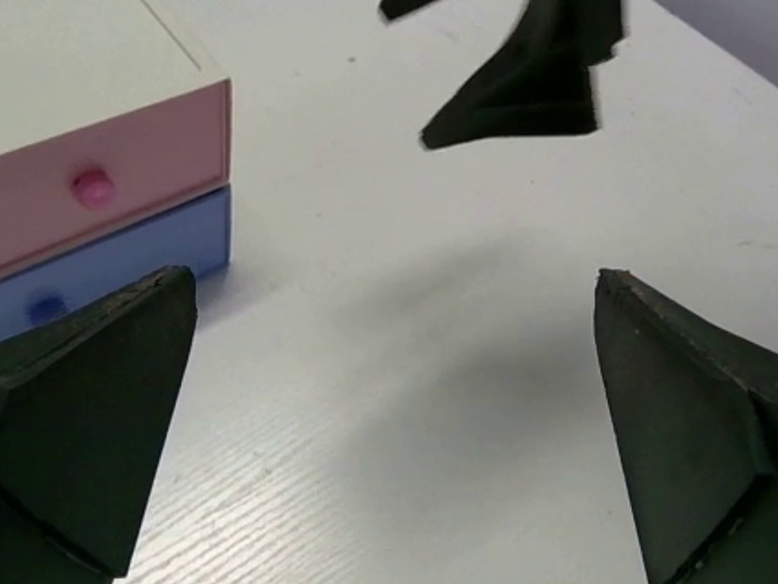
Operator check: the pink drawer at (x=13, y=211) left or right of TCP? left
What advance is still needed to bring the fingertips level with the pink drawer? 0.126m
